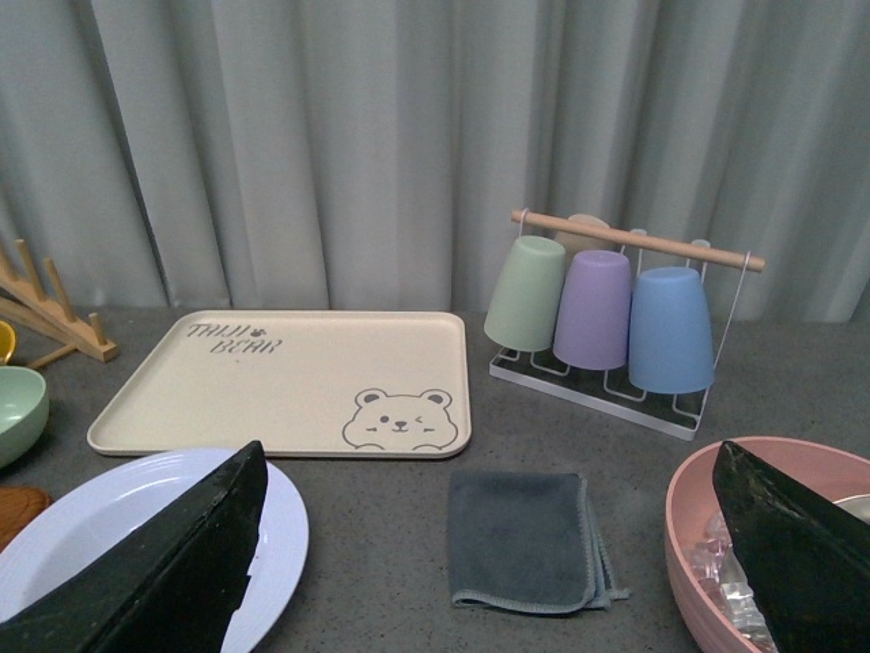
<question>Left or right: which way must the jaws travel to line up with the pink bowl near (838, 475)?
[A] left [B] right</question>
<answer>B</answer>
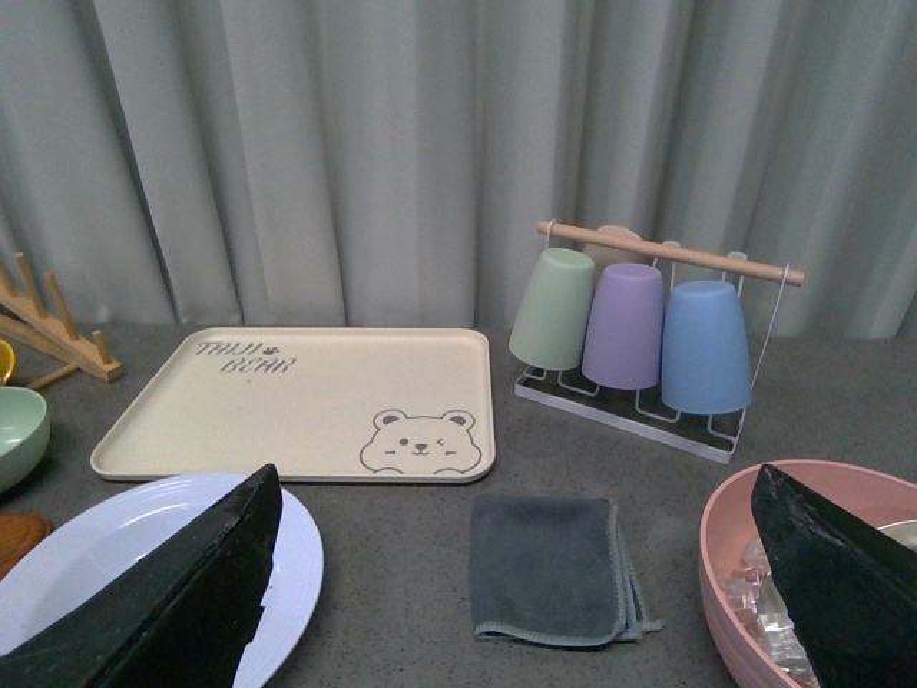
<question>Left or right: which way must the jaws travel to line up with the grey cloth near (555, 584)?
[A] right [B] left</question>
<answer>A</answer>
